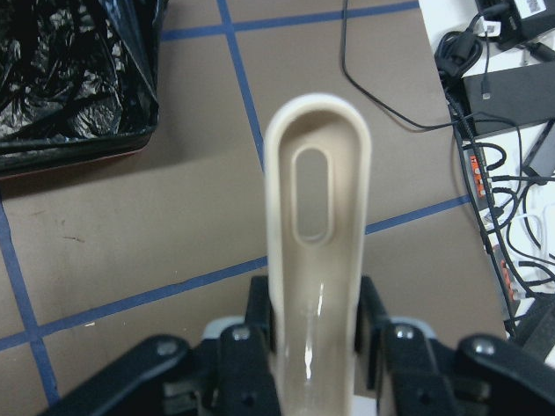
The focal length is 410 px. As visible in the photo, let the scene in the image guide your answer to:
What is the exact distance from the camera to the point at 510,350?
0.102 meters

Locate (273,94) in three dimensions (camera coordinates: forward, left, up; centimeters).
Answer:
(43.6, 0.5, 12.2)

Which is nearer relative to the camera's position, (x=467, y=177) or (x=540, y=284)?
(x=467, y=177)

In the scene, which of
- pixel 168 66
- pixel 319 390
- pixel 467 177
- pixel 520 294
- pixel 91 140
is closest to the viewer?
pixel 319 390

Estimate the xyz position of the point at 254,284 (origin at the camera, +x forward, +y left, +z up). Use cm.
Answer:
(14.3, 0.8, -2.7)

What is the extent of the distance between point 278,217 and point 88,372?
0.307 m

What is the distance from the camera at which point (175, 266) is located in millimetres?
381

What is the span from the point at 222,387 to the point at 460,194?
48.1 cm

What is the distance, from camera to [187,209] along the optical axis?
1.278 ft

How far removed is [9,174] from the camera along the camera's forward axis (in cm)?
32.2

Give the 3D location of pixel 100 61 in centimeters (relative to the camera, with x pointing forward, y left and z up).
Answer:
(36.2, 15.7, 13.1)

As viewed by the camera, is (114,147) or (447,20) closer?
(114,147)

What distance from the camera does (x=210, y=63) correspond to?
419 millimetres

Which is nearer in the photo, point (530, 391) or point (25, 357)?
point (530, 391)

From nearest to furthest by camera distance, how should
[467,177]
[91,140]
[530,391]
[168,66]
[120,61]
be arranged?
1. [530,391]
2. [91,140]
3. [120,61]
4. [168,66]
5. [467,177]

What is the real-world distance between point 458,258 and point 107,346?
1.298 feet

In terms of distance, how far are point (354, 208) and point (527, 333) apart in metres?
0.550

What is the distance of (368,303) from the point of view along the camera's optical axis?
0.133 metres

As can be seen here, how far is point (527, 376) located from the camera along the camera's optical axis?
0.093 metres

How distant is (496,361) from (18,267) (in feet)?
1.212

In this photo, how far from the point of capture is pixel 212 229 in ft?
1.293

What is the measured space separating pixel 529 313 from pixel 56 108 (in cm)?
62.0

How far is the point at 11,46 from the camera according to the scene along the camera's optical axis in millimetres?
341
